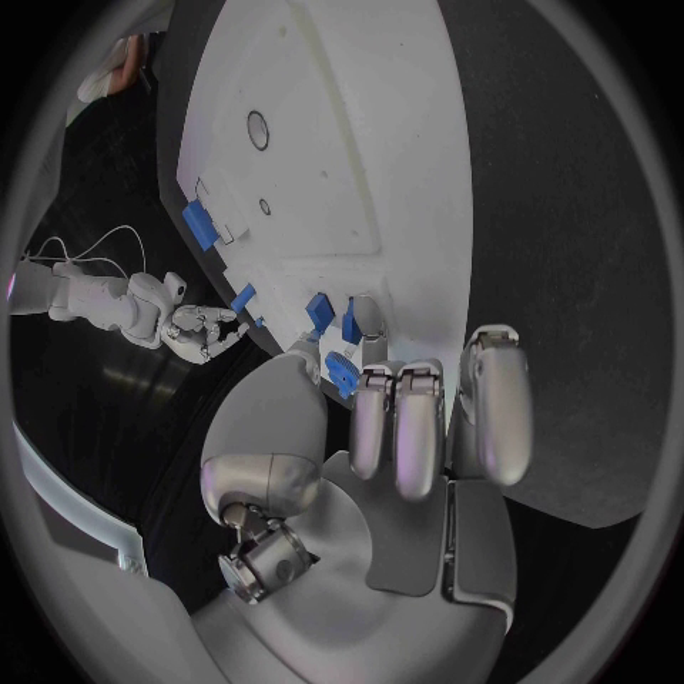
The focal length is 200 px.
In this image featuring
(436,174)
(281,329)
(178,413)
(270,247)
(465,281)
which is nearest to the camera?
(436,174)

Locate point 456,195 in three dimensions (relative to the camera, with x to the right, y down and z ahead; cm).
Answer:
(4.9, -5.2, 6.8)

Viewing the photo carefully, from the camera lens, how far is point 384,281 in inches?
4.89

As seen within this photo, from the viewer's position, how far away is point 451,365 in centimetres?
13.6

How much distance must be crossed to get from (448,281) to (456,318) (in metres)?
0.022

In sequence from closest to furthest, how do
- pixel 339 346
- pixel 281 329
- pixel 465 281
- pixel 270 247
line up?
1. pixel 465 281
2. pixel 270 247
3. pixel 339 346
4. pixel 281 329

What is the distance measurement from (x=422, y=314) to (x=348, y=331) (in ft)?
0.194

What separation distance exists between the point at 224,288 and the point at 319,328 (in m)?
0.384

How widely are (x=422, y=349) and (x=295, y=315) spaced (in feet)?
0.533

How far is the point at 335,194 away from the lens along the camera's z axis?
0.095 meters

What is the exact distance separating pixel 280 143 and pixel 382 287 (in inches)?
3.89

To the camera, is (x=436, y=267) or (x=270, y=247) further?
(x=270, y=247)

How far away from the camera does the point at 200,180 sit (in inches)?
5.15

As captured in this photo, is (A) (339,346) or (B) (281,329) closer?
(A) (339,346)

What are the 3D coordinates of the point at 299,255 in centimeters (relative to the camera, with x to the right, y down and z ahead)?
(-3.8, -5.8, 15.3)

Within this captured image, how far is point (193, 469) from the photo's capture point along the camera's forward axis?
78.9 centimetres

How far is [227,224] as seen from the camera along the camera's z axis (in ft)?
0.526

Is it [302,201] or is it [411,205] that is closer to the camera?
[411,205]

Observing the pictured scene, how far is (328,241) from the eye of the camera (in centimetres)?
12.3

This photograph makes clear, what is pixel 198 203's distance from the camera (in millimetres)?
183

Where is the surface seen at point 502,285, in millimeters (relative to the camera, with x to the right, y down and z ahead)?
(83, -25, 82)

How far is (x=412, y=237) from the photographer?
9.4 centimetres
